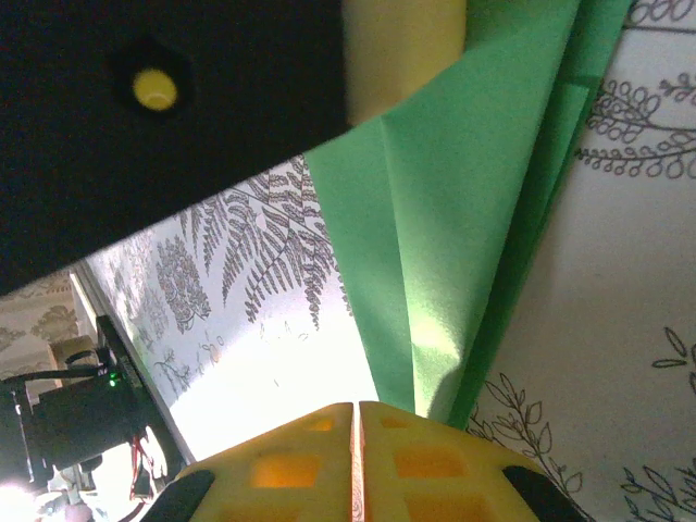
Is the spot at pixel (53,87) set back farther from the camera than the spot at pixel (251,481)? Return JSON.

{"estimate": false}

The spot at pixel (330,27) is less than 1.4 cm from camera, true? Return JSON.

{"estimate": false}

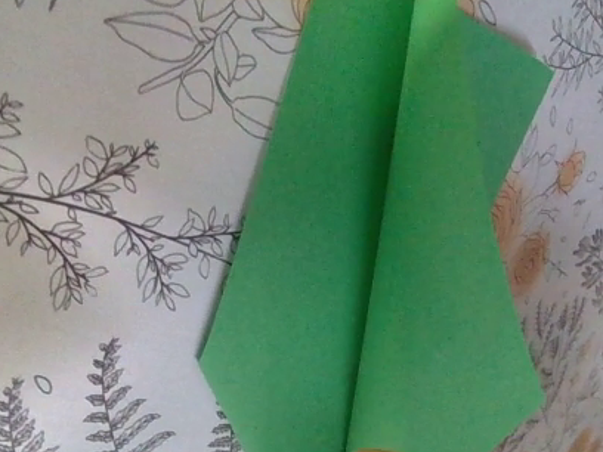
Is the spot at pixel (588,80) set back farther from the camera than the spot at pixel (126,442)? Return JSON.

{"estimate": true}

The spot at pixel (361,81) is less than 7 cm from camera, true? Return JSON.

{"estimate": false}

